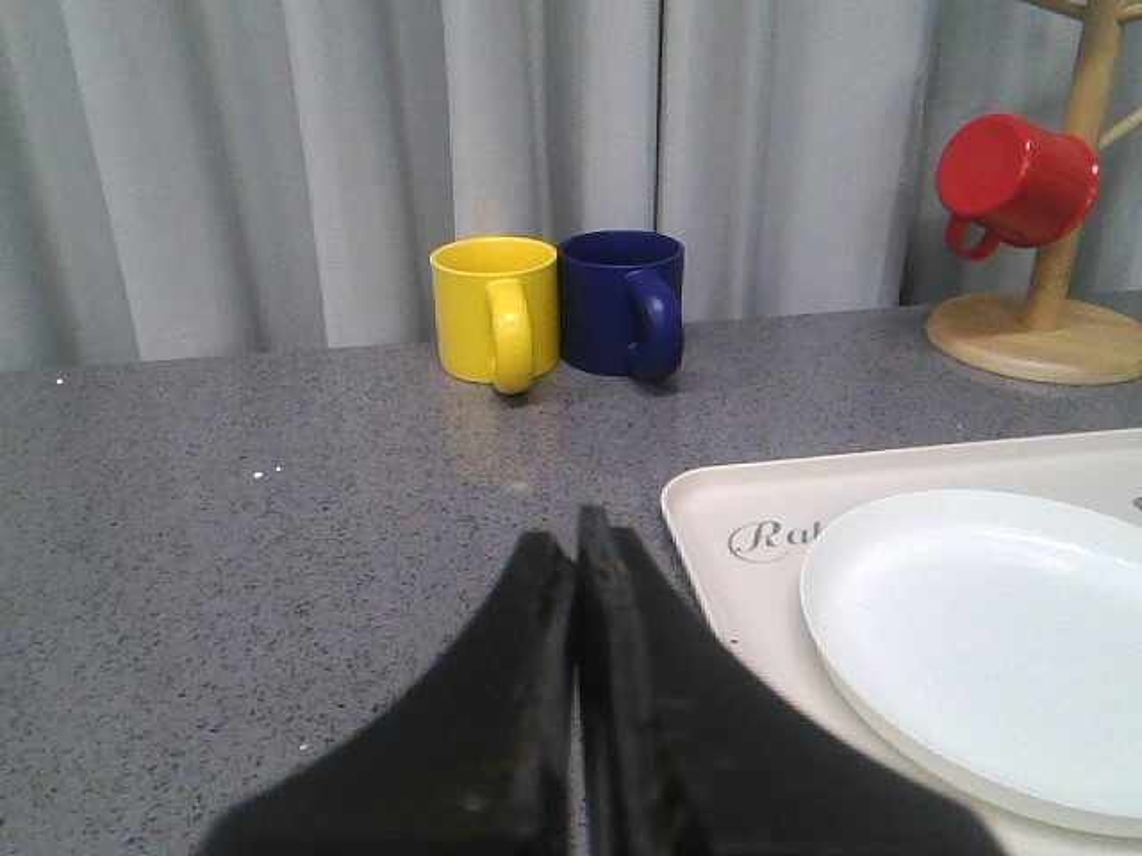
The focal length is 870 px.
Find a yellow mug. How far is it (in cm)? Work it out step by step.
Location: (493, 284)
Endpoints: (436, 317), (557, 312)
Apparent span = √((557 − 436)² + (317 − 312)²) = 121 px
True span ≈ 8.4 cm
Distance from the camera = focal length × true span ÷ apparent span = 870 × 8.4 ÷ 121 = 60.4 cm
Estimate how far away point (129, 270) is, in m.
0.627
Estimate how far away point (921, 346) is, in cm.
64.4
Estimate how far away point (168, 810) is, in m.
0.303
